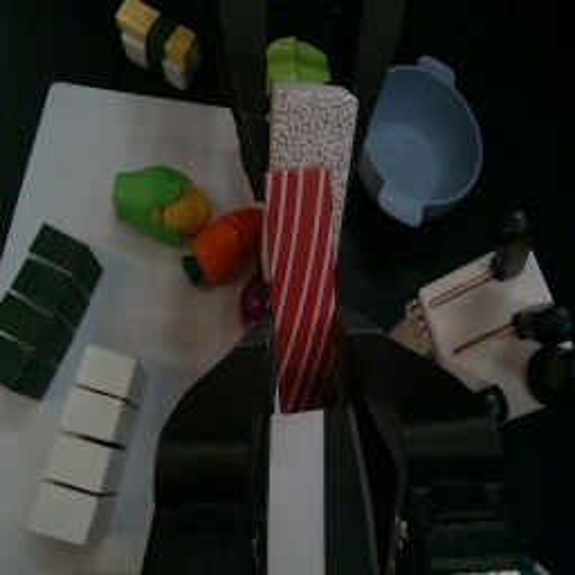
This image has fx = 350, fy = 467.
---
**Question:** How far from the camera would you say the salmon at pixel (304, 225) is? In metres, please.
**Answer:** Approx. 0.122 metres.

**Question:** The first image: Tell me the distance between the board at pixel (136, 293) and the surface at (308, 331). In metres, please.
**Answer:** Approx. 0.202 metres.

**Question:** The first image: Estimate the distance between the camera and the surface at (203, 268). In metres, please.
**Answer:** Approx. 0.269 metres.

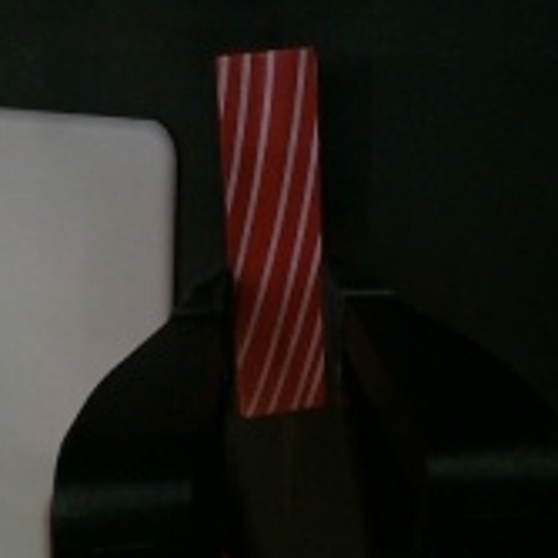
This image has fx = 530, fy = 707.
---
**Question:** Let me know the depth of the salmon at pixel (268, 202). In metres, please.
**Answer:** Approx. 0.122 metres.

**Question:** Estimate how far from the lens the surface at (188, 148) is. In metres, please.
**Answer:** Approx. 0.143 metres.

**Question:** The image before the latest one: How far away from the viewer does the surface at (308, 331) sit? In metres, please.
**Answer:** Approx. 0.127 metres.

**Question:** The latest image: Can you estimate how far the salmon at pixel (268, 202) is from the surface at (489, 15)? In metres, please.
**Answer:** Approx. 0.067 metres.

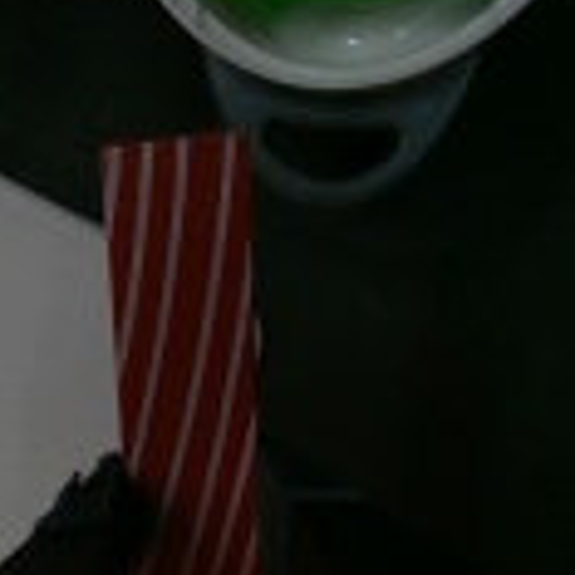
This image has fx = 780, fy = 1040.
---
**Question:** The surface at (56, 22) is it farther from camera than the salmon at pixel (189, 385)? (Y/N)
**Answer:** Y.

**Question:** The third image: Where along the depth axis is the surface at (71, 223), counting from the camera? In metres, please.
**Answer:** Approx. 0.218 metres.

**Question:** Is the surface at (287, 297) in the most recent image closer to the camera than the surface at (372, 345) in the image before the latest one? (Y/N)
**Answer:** N.

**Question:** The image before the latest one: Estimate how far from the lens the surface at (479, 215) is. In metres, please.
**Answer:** Approx. 0.141 metres.

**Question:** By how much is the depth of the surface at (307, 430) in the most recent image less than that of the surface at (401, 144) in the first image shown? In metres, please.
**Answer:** 0.135 metres.

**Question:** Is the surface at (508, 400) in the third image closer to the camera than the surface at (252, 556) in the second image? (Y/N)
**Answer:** N.

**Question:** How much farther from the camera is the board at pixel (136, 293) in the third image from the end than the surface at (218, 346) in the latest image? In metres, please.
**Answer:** 0.162 metres.

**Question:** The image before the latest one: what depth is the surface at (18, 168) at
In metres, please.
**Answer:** Approx. 0.146 metres.

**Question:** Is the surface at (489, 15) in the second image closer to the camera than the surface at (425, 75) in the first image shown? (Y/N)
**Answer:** Y.

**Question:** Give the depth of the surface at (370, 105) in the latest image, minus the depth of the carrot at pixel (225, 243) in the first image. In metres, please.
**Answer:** -0.075 metres.

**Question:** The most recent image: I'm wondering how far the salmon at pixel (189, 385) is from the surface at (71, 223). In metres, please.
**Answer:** Approx. 0.112 metres.

